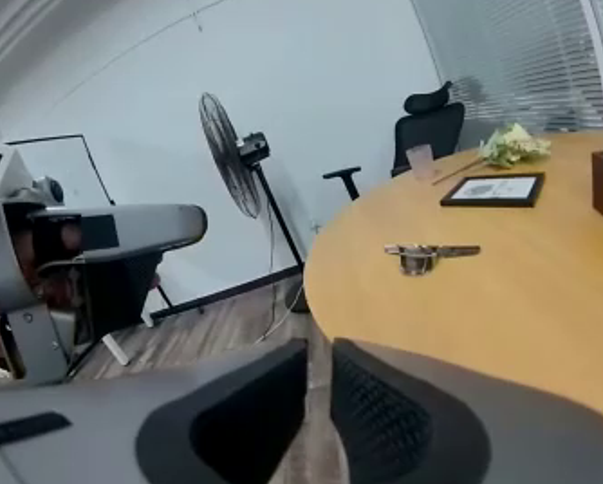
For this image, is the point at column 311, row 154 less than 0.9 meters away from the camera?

no

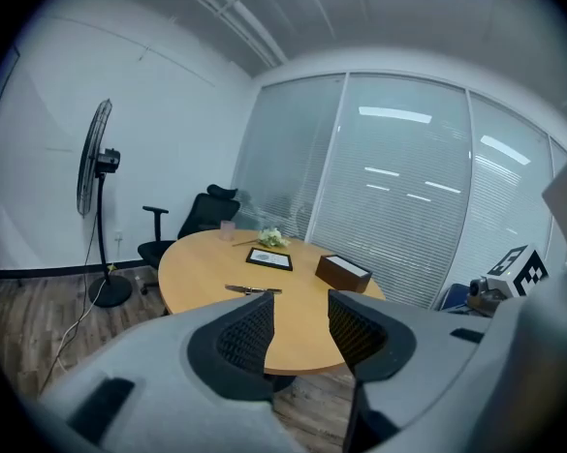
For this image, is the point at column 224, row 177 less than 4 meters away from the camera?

yes

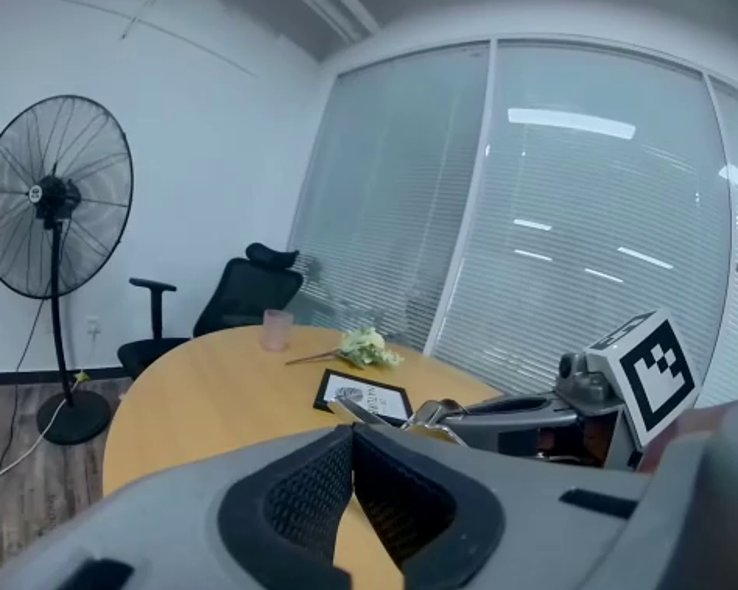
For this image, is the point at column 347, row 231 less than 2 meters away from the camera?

yes

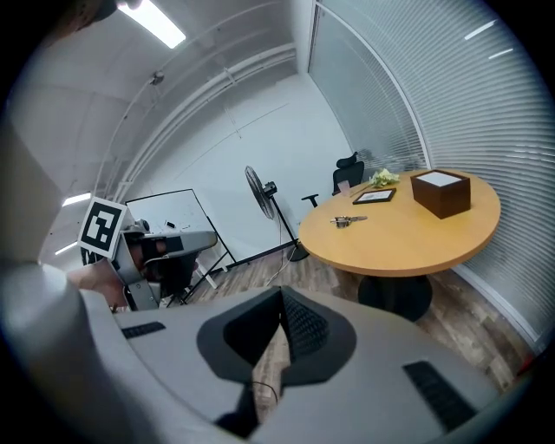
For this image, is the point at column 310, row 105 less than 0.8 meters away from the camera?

no

